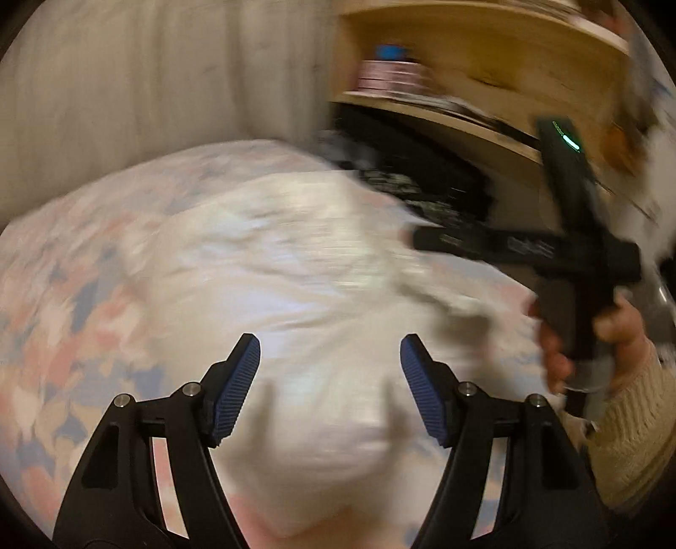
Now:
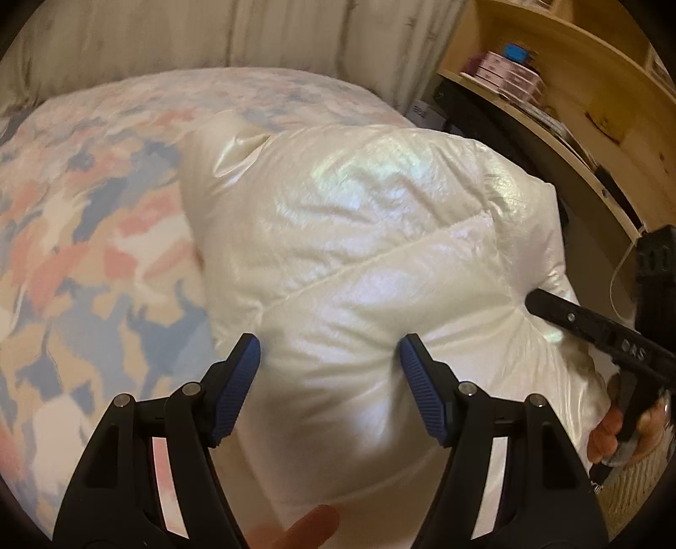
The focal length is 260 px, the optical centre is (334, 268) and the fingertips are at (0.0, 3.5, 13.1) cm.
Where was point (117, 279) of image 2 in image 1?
[110, 350]
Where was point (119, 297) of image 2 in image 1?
[114, 362]
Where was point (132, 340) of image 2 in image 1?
[128, 385]
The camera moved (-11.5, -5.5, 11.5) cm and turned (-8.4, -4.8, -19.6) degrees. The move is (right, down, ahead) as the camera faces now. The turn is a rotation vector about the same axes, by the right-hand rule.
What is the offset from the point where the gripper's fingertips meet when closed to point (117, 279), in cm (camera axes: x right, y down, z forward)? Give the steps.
Same point in image 1: (110, 350)
Lens distortion: too large to triangulate
Estimated depth ≈ 21.3 cm
Right of the camera ≈ -24.1 cm
Down from the camera ≈ 1.2 cm
Offset = (right, down, depth) - fingertips = (-24.1, 1.2, 21.3) - (0.0, 3.5, 13.1) = (-24.1, -2.3, 8.2) cm
Between the fingers? no
